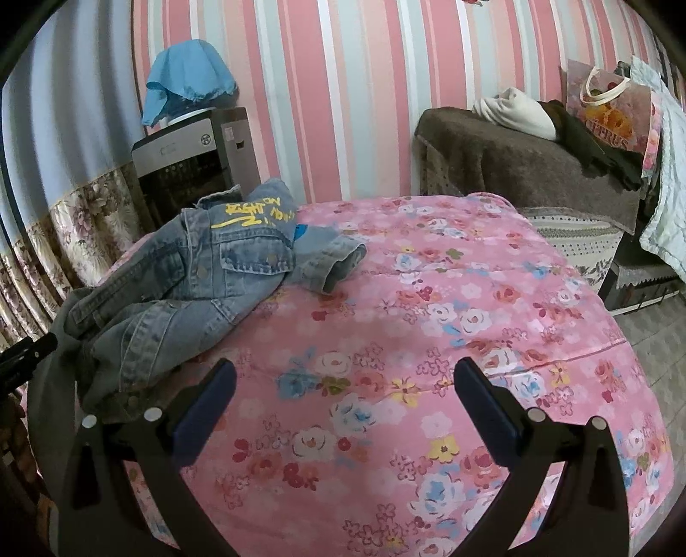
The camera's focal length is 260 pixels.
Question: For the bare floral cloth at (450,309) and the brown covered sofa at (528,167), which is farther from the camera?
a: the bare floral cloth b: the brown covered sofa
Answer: b

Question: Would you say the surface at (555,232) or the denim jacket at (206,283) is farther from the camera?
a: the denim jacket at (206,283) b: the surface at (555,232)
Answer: b

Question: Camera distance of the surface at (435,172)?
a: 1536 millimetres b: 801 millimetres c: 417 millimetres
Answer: b

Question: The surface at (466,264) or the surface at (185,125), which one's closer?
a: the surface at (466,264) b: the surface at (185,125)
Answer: a

